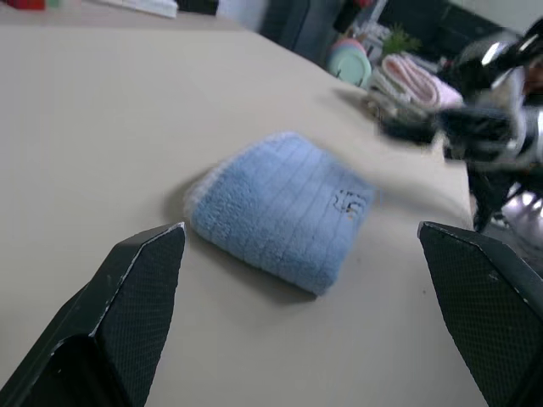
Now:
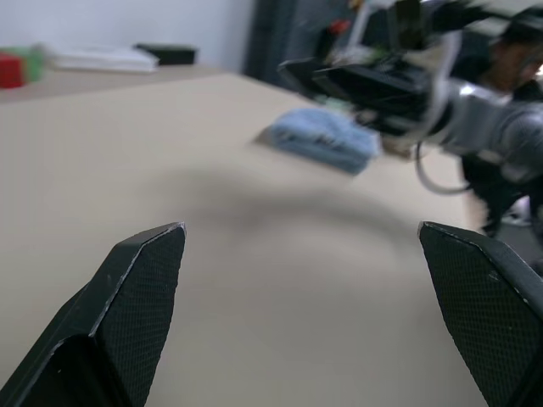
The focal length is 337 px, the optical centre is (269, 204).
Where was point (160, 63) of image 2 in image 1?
[182, 9]
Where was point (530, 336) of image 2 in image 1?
on the gripper
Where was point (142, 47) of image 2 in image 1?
out of view
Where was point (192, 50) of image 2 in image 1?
[214, 0]
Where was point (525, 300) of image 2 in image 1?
on the gripper
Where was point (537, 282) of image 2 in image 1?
on the gripper
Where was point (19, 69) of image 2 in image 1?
out of view
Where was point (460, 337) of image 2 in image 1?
on the gripper
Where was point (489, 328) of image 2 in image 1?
on the gripper
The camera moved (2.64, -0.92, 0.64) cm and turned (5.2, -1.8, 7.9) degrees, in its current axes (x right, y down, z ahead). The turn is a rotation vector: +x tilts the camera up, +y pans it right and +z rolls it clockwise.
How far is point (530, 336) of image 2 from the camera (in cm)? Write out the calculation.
Match in image 1: it moves with the camera, so can't triangulate
Depth ≈ 5.8 cm
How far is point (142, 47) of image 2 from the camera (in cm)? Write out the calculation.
Match in image 1: out of view, so can't triangulate
Depth ≈ 73.6 cm
